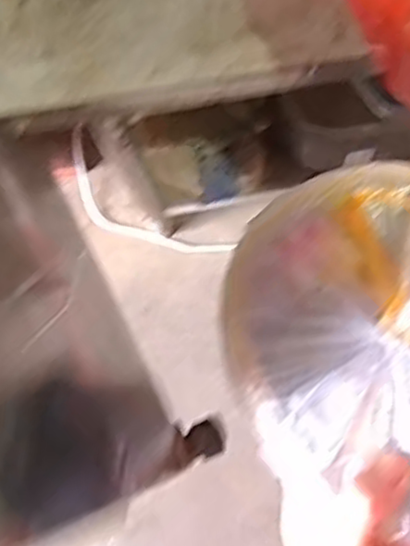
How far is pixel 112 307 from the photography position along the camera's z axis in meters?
1.043

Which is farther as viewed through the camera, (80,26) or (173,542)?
(173,542)

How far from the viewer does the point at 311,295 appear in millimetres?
324

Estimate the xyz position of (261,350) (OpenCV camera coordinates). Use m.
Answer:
(0.027, 0.036, 0.339)

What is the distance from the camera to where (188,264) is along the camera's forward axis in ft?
4.255

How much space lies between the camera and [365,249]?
321 mm

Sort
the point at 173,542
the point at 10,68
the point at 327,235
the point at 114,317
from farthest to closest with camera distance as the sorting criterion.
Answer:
the point at 173,542, the point at 114,317, the point at 10,68, the point at 327,235

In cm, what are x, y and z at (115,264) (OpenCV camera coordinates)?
(-15.8, -1.6, 129.1)

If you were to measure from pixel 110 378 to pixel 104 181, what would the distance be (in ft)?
1.457

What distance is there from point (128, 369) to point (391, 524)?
731 millimetres

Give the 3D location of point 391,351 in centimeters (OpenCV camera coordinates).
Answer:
(8.3, 3.5, 31.9)

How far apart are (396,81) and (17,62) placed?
0.349 metres

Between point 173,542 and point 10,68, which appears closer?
point 10,68

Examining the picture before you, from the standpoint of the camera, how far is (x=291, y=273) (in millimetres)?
323

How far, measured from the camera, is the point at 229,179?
3.795ft

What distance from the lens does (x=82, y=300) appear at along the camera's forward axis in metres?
1.027

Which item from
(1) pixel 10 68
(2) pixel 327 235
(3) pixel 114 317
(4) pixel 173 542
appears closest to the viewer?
(2) pixel 327 235

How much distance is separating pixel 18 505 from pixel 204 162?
970 mm

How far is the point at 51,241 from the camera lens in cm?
101.3

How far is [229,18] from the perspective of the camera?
641mm

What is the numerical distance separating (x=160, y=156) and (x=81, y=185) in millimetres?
245

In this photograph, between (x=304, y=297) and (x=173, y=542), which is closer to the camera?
(x=304, y=297)

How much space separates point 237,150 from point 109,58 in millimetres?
527
